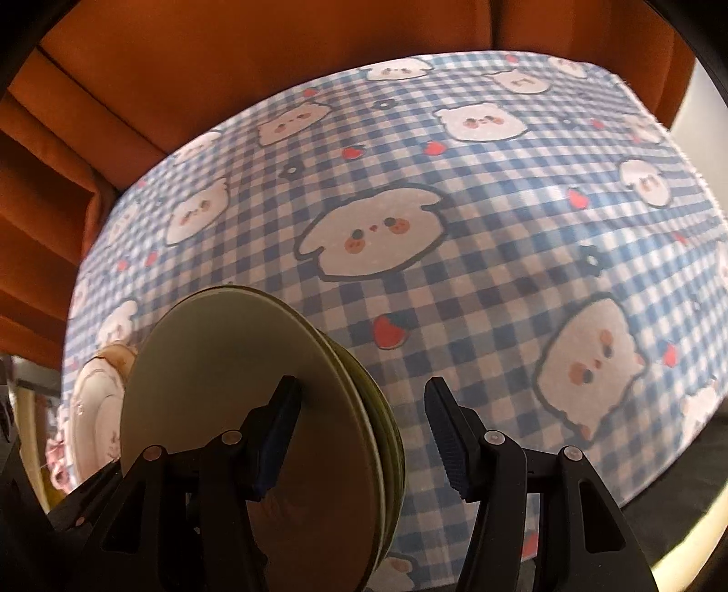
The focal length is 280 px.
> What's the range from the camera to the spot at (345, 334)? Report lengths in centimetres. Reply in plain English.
The distance from the camera to the spot at (345, 334) is 18.5cm.
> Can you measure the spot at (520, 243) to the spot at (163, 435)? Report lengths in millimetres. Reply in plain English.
The segment joining the spot at (520, 243) and the spot at (163, 435) has a length of 258mm.
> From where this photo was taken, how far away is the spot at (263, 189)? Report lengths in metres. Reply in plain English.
The depth of the spot at (263, 189) is 0.254m.
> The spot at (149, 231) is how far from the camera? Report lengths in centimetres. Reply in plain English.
The distance from the camera to the spot at (149, 231) is 29.0cm.
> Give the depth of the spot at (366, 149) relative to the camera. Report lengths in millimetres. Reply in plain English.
In camera coordinates, the spot at (366, 149) has a depth of 244mm.
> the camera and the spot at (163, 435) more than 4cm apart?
yes
